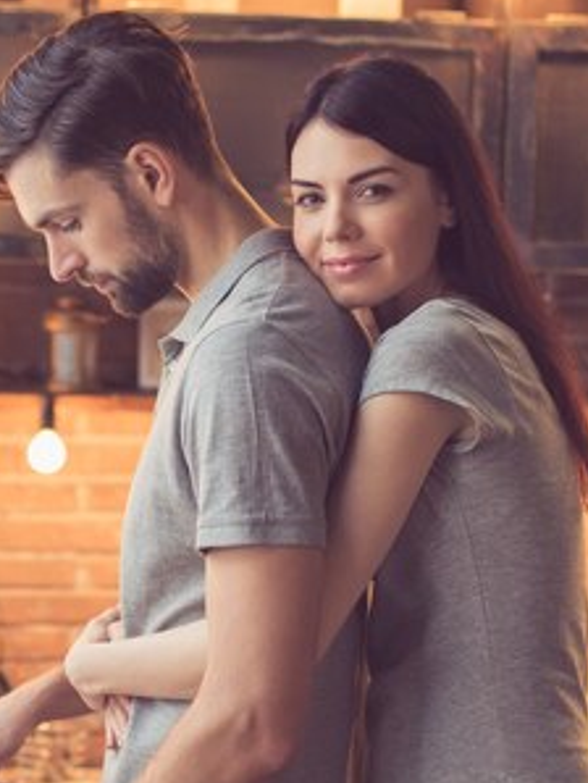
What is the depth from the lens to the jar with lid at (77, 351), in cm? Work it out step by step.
Edge pixels: (76, 297), (66, 392)
True span across the view ~ 16.9 cm
Span in the image = sqrt((76 - 66)**2 + (392 - 297)**2) = 96 px
Focal length ~ 2030 px
Distance = focal length * true span / span in the image = 2030 * 16.9 / 96 = 357.4 cm
